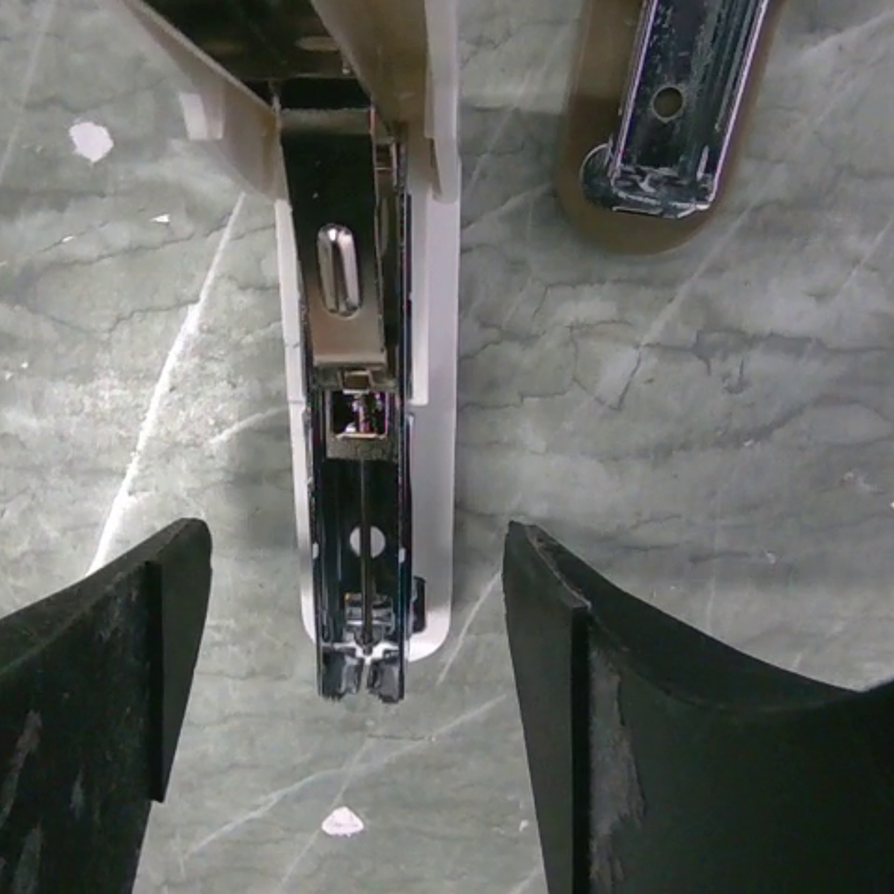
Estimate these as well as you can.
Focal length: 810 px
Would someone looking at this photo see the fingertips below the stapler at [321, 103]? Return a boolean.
true
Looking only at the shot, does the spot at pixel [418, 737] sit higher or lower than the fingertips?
lower
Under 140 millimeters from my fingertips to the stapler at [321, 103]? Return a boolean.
true
